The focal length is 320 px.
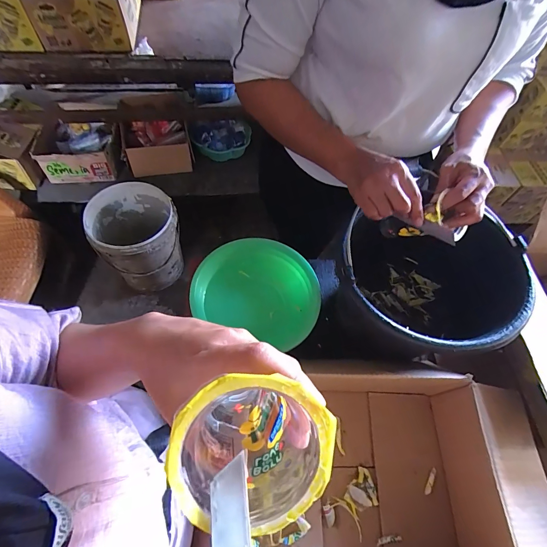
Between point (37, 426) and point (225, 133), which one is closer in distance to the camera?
point (37, 426)

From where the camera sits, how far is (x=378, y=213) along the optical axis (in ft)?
1.405

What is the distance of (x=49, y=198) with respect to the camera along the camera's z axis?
1244 mm

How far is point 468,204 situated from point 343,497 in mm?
480

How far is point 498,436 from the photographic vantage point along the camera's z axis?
1.492 ft

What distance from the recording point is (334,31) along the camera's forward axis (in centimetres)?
45.2

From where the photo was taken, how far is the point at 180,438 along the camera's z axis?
0.140m

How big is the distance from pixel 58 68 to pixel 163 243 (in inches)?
22.16

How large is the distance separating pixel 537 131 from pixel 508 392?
4.802 ft

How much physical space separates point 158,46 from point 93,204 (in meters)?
0.564

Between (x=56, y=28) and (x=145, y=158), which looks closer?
(x=56, y=28)

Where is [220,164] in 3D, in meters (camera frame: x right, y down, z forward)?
(-0.221, -0.458, 1.337)

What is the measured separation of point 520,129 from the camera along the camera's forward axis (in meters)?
1.400

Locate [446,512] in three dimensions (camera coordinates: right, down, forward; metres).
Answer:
(0.268, 0.371, 0.493)

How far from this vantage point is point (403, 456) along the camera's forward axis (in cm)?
54.0

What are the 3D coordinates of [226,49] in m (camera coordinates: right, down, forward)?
(-0.143, -0.683, 0.968)

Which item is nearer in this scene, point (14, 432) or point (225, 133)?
point (14, 432)

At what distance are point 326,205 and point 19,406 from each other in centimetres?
119.1

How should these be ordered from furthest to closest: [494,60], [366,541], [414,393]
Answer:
[414,393] > [366,541] > [494,60]

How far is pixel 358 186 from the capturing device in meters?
0.434

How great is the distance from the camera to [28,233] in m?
1.091

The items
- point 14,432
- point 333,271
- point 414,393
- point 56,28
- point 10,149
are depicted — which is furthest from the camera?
point 10,149
